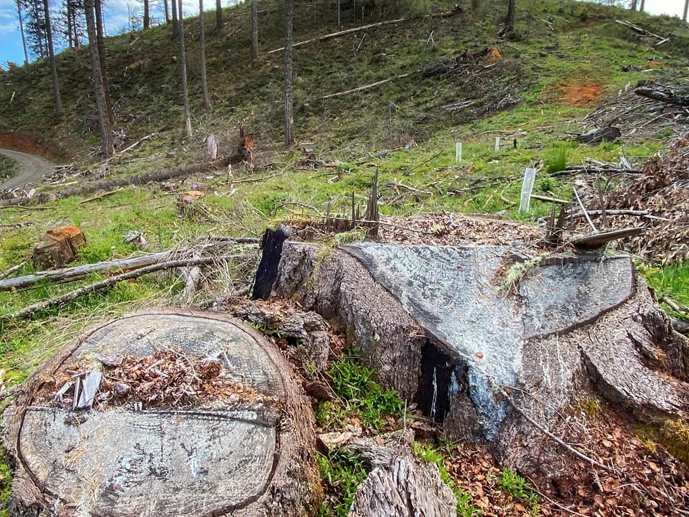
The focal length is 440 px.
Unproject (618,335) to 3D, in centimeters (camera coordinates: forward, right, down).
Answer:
(212, 125, 34)

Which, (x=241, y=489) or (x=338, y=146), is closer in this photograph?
(x=241, y=489)

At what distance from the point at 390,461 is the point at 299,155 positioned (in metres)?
11.7

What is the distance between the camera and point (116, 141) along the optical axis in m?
18.2

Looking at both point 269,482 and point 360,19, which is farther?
point 360,19

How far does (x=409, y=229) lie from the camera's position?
3.21 m

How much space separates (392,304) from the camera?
2.18 metres

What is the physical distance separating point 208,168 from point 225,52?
540 inches

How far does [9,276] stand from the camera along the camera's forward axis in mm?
4426

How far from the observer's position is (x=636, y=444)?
73.2 inches

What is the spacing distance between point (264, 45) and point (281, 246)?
75.0 ft

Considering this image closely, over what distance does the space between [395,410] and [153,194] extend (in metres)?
8.80

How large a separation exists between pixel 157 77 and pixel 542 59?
60.9ft

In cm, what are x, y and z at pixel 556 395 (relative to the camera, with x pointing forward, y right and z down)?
(189, 87, 56)

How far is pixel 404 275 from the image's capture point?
2.31 meters

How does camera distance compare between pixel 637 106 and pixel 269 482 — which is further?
pixel 637 106

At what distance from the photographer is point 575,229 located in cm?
330

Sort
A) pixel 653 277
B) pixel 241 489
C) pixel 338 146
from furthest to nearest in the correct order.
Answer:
pixel 338 146, pixel 653 277, pixel 241 489

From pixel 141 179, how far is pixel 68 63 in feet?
69.2

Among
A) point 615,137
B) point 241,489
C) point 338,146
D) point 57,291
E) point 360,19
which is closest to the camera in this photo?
point 241,489

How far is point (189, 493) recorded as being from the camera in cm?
133

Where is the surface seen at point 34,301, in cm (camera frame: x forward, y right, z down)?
(395, -288, 39)

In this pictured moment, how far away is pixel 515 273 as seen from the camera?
2313 mm
